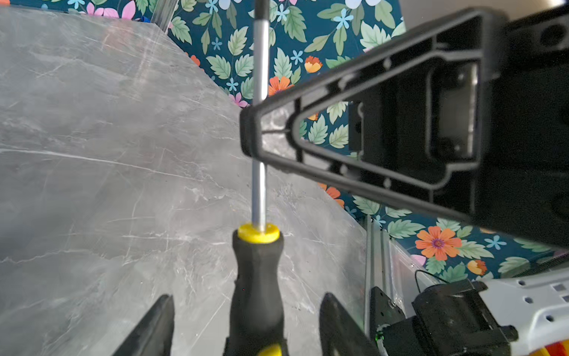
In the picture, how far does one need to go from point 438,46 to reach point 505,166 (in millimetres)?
41

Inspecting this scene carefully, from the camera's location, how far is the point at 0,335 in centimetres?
15.7

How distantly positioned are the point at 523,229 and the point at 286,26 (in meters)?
0.58

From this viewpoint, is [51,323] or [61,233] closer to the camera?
[51,323]

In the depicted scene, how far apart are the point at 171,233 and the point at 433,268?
0.67 m

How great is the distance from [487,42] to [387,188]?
54 mm

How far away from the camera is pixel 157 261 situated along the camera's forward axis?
0.851ft

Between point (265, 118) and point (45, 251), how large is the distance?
0.816ft

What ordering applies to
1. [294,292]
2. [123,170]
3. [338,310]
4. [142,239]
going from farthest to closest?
[294,292], [123,170], [142,239], [338,310]

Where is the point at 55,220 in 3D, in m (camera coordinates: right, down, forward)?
(-0.218, 0.039, 0.215)

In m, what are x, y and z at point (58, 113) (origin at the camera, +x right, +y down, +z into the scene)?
(-0.282, -0.075, 0.276)

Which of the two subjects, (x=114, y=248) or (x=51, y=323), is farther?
(x=114, y=248)

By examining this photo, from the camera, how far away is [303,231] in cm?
46.3

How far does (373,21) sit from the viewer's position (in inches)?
20.13

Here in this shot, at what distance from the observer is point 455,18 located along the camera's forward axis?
8.6cm

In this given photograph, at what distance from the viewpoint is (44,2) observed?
376 mm

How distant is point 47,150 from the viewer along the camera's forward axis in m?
0.24

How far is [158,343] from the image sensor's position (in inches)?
2.94

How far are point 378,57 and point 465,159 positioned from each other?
42 millimetres

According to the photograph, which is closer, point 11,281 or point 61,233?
point 11,281

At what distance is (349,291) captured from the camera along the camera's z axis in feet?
1.47

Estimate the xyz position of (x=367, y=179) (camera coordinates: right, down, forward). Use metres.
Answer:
(0.028, 0.000, 0.092)

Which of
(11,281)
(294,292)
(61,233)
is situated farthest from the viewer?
(294,292)
